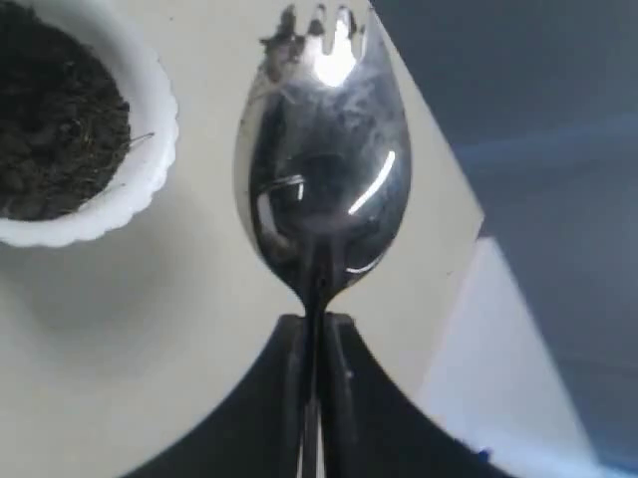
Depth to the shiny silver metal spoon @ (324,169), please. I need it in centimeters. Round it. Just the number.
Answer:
11
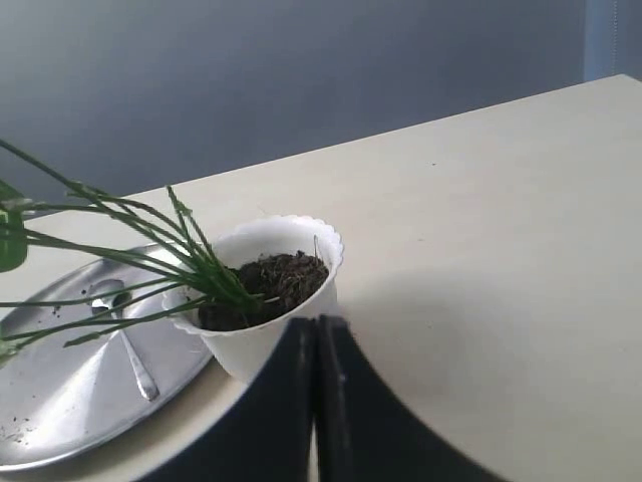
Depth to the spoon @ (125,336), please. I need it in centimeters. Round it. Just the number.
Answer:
44
